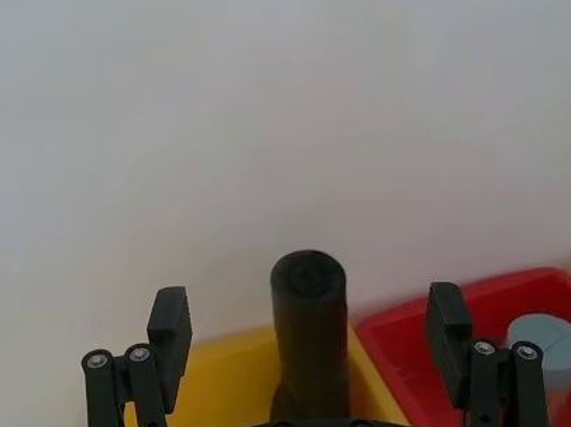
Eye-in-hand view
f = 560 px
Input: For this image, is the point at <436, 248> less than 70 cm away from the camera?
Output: yes
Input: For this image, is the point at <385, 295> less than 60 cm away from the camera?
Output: yes
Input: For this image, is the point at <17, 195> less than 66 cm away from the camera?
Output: yes
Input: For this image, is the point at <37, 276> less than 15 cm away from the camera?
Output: no
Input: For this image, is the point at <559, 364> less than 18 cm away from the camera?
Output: no
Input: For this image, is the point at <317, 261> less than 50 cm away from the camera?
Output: yes
